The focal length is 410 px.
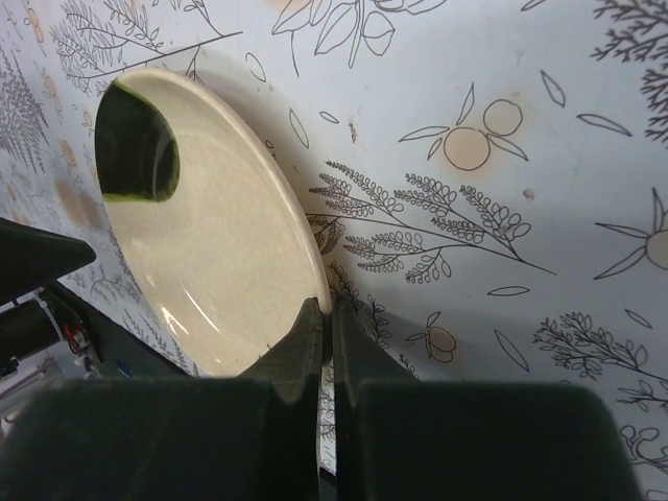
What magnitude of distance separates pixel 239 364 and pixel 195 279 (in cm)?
5.0

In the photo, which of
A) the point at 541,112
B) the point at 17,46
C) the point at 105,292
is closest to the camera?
the point at 541,112

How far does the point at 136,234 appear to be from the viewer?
0.219m

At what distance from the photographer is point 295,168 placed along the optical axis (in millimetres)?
138

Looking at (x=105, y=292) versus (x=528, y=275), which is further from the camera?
(x=105, y=292)

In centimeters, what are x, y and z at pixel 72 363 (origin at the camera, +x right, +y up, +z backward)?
(-41.3, -17.2, -64.1)

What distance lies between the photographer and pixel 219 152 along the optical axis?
0.158 metres

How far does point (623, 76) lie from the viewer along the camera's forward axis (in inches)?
2.92

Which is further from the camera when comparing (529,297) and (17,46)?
(17,46)

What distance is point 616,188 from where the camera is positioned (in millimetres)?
82

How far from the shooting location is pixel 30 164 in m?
0.336

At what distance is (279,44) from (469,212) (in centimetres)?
7.4

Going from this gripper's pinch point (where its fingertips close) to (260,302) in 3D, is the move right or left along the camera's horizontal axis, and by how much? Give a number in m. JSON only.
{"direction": "left", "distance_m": 0.031}

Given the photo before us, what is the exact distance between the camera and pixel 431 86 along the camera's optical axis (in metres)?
0.098

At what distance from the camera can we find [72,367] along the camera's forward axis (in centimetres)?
65.9

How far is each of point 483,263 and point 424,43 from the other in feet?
0.185

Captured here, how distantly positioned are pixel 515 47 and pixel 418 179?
38mm

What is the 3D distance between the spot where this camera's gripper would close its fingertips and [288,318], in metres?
0.028

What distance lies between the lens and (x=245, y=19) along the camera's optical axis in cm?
12.6

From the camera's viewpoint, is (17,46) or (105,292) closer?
(17,46)

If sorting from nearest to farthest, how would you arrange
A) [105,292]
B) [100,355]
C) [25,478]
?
1. [25,478]
2. [105,292]
3. [100,355]

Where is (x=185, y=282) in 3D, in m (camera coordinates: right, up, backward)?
(-0.080, -0.015, -0.219)

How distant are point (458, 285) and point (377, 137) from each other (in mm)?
47

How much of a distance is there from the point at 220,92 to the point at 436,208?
90 millimetres

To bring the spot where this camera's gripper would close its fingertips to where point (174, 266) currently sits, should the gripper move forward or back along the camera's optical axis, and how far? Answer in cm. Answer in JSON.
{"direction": "forward", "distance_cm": 7.0}

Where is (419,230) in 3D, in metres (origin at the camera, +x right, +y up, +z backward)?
(0.024, 0.007, -0.117)

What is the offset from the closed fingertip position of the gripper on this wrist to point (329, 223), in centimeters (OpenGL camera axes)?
(0.0, 3.0, 1.0)
